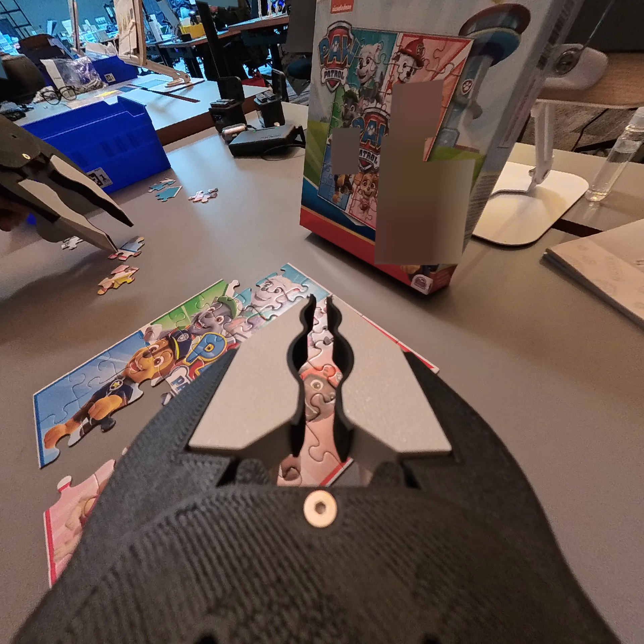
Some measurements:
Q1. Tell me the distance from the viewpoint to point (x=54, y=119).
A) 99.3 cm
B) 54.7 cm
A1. B)

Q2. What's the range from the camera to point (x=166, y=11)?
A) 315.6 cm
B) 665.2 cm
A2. A)

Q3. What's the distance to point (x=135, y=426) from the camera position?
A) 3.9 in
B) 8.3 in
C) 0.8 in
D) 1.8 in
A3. B)

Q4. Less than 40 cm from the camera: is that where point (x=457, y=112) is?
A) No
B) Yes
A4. B)

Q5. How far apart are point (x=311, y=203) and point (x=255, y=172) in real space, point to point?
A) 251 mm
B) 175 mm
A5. A)

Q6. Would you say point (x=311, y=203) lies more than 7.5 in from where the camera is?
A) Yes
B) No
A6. A)

